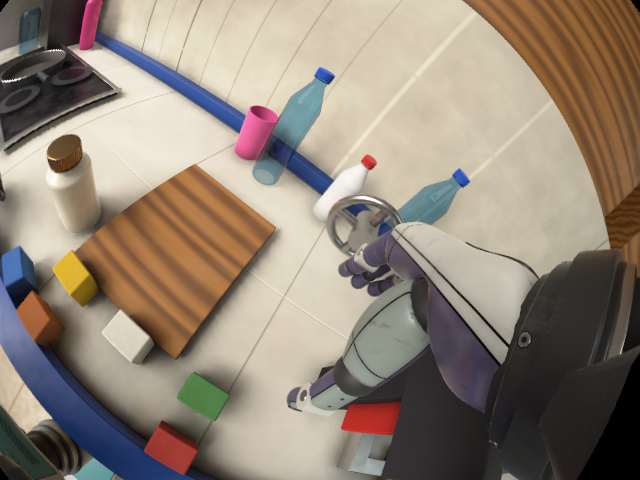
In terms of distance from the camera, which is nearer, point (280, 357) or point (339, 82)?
point (280, 357)

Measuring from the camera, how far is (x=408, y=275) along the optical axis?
0.308 feet

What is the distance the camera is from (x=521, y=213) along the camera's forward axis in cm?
43.7

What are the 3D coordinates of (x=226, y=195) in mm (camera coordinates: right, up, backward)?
(-170, 81, -402)

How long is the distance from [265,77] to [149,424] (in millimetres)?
685

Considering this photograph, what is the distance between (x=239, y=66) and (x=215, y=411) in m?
0.686

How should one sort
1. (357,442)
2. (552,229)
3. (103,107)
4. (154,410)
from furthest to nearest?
(552,229)
(103,107)
(357,442)
(154,410)

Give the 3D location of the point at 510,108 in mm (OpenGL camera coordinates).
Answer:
(391, 270, -320)

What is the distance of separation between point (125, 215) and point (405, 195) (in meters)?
0.573

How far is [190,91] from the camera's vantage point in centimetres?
51.1

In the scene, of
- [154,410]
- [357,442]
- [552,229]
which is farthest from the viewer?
[552,229]

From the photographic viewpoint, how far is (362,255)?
0.161 m

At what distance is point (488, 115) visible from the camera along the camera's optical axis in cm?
35.3

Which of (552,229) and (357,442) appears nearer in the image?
(357,442)

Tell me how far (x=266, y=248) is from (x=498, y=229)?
561mm

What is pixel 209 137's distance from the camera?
488 millimetres

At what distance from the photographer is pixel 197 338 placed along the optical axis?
27.0cm

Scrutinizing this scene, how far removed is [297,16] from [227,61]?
22.1cm

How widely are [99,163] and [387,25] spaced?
0.617 m

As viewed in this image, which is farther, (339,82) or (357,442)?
(339,82)

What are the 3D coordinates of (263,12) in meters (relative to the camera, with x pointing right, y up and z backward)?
(-0.131, 0.526, -0.355)

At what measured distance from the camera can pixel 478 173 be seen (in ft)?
1.429

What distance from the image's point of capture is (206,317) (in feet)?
0.921
